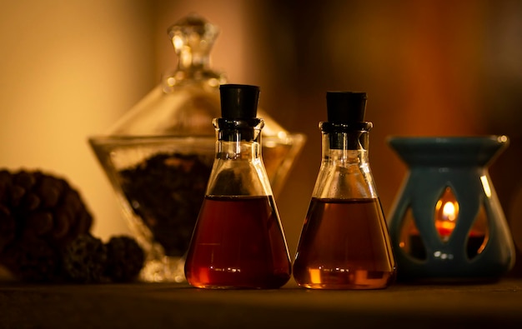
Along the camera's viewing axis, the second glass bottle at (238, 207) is 667 mm out.
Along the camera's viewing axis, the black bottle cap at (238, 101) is 666 mm out.
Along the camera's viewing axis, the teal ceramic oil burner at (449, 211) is 727 mm out.
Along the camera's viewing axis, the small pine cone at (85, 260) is 730 mm out.
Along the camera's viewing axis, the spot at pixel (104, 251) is 743 mm out.
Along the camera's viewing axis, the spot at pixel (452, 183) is 725 mm out.
